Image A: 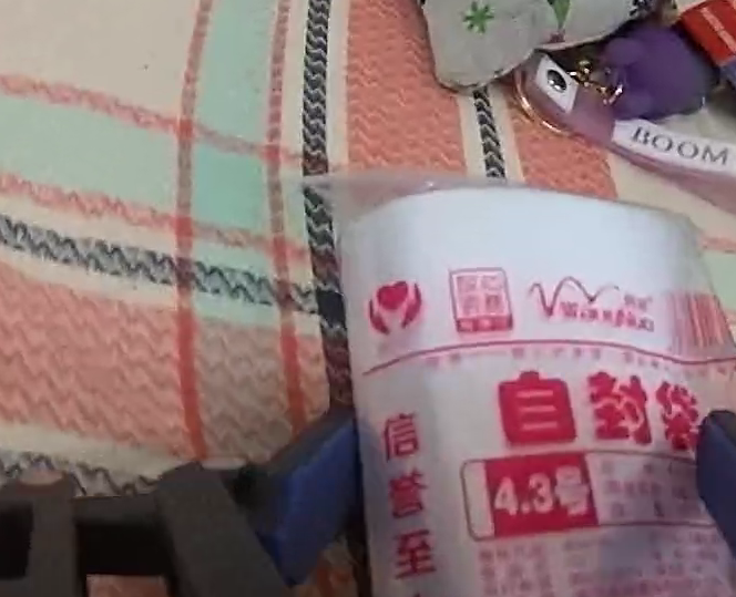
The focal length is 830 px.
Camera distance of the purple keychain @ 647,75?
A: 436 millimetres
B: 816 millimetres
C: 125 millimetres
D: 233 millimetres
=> D
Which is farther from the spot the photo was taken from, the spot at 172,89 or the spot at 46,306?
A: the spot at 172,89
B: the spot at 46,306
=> A
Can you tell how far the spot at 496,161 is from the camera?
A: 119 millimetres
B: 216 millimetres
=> B
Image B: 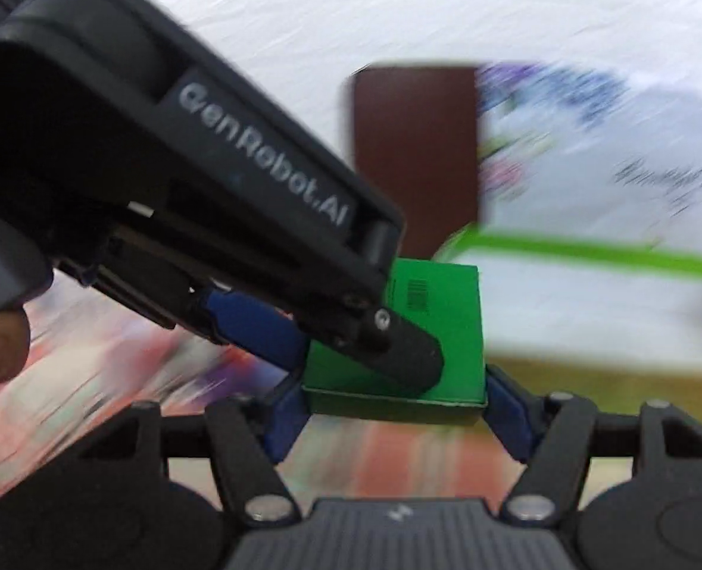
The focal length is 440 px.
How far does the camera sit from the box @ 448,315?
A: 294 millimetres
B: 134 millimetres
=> B
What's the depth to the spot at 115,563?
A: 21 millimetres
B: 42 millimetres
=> B
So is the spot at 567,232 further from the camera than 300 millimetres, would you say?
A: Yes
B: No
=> A
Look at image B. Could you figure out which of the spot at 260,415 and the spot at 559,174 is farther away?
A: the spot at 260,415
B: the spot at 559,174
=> B
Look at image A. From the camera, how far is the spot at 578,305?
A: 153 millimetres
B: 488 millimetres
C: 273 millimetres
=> A
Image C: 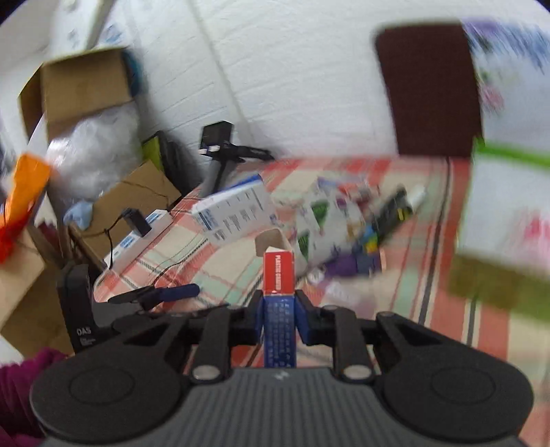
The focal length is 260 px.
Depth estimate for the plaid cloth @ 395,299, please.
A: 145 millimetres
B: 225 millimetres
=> B
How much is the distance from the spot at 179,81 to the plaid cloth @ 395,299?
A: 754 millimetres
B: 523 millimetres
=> A
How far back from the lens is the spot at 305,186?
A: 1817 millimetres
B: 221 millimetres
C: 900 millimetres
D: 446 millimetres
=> D
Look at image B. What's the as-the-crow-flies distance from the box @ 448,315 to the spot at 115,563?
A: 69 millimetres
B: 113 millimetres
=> B
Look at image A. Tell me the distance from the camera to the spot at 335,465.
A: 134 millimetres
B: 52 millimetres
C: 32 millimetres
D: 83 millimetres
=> A
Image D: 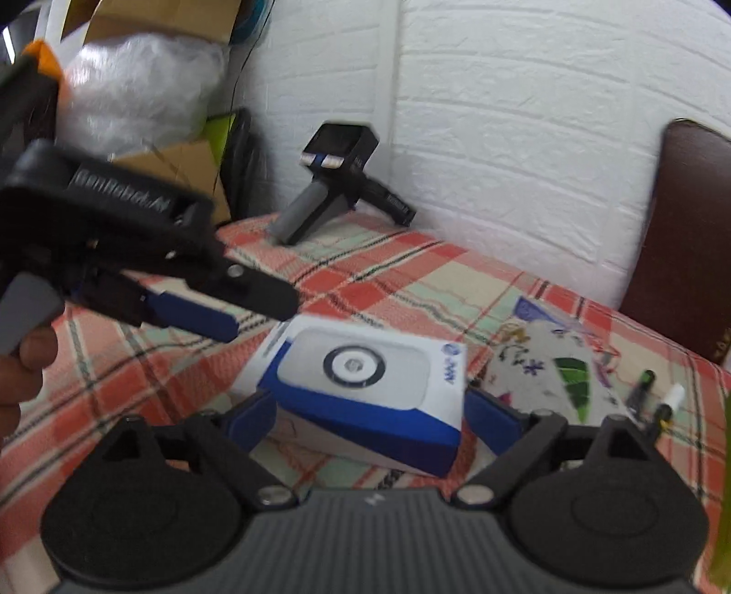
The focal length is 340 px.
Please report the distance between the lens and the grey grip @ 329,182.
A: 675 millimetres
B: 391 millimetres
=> B
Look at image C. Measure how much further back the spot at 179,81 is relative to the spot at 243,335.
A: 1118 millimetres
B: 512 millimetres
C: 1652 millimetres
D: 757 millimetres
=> B
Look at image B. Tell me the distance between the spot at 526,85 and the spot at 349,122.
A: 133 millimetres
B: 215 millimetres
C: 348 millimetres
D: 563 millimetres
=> B
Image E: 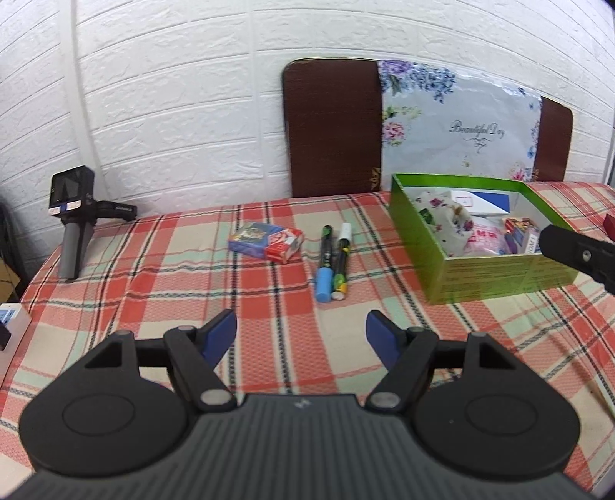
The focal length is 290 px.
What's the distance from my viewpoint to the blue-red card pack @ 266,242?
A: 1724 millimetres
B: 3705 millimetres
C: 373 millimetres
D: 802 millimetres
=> C
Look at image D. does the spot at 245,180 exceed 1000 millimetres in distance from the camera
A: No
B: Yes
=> A
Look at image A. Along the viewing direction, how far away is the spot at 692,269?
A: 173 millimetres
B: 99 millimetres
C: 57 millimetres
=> A
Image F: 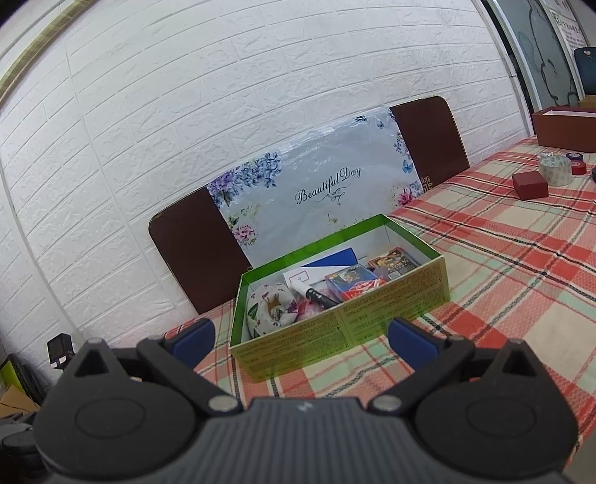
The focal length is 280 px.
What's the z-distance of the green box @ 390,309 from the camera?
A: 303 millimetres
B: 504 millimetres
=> A
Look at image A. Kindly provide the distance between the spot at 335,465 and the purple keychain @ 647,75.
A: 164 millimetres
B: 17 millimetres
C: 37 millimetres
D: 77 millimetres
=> A
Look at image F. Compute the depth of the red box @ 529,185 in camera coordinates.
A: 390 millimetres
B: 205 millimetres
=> A
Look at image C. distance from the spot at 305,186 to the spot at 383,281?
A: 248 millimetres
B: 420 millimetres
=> A
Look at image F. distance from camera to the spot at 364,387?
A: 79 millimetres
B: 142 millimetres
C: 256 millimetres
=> C
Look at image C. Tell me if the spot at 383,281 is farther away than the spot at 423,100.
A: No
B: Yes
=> A
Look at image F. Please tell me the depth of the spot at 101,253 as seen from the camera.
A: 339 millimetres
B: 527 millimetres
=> B
